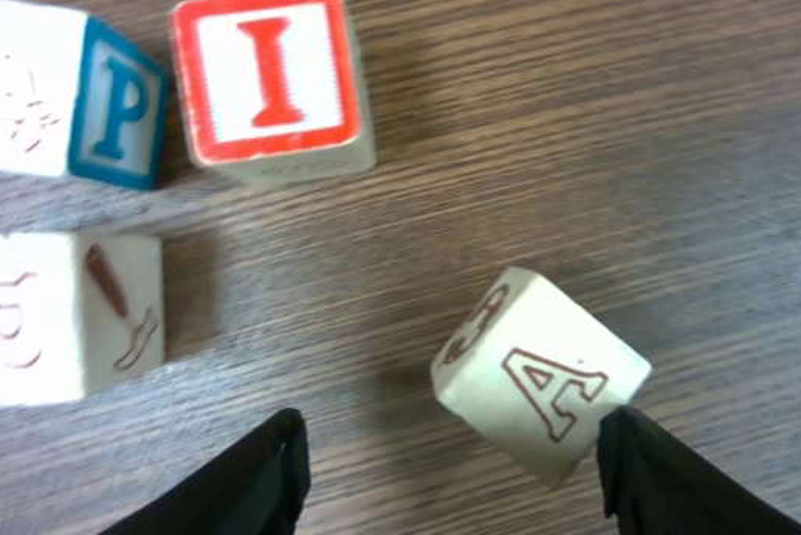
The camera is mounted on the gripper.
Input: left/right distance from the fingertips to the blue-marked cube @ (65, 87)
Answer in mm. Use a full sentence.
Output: Seen from the wrist camera, the blue-marked cube @ (65, 87) is offset from the fingertips by 70mm to the left.
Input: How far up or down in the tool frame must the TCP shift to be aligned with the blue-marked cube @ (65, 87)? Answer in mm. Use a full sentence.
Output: The up/down offset of the blue-marked cube @ (65, 87) from the tool axis, in the gripper frame, is 60mm up.
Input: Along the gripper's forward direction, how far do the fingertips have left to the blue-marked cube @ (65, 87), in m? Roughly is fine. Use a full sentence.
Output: The axial distance from the jaws to the blue-marked cube @ (65, 87) is 0.02m.
